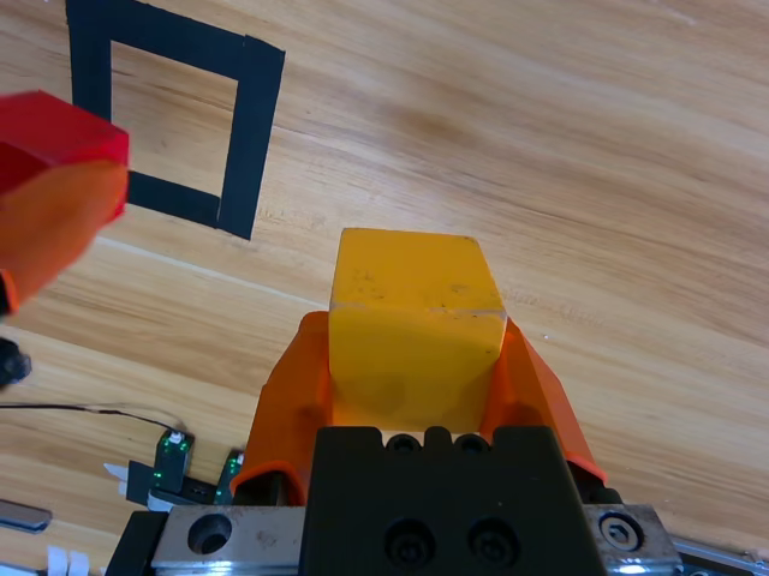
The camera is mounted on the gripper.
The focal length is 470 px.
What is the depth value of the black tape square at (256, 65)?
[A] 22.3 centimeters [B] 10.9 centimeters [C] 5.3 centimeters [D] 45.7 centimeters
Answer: A
